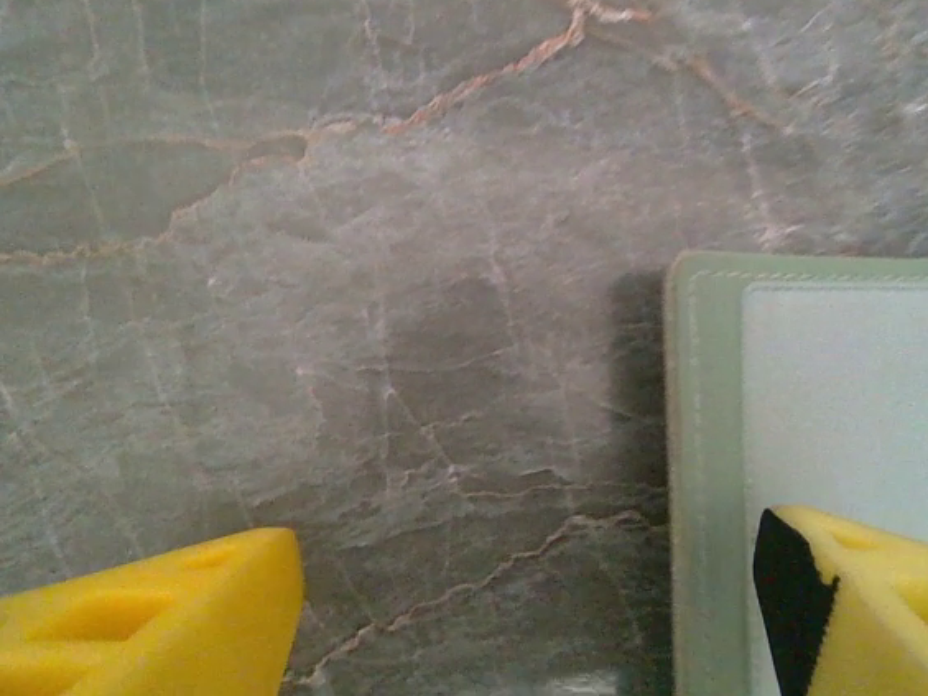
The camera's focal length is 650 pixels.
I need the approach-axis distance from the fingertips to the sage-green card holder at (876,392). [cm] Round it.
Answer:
3 cm.
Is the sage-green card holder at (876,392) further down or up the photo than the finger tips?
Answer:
Up.
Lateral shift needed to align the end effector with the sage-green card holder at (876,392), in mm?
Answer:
61 mm to the right.
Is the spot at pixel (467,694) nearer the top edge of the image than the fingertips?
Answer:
No.
